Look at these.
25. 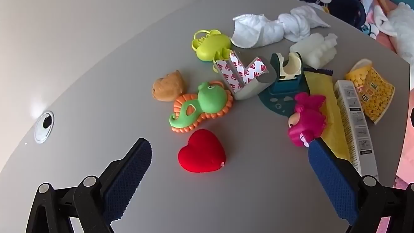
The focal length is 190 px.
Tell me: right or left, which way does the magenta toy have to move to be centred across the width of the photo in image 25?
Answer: left
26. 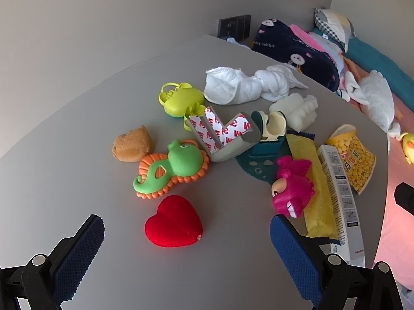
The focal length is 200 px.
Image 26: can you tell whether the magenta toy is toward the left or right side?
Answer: right
